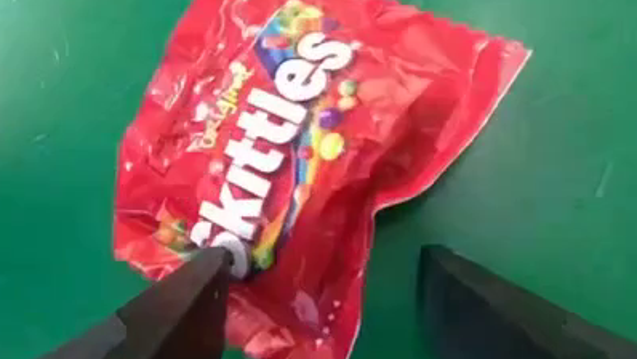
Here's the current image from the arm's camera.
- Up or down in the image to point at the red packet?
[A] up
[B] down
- [A] up
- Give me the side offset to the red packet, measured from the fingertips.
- 0.9 centimetres left
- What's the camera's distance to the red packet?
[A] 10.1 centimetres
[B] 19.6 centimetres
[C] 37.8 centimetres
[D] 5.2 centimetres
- [A] 10.1 centimetres
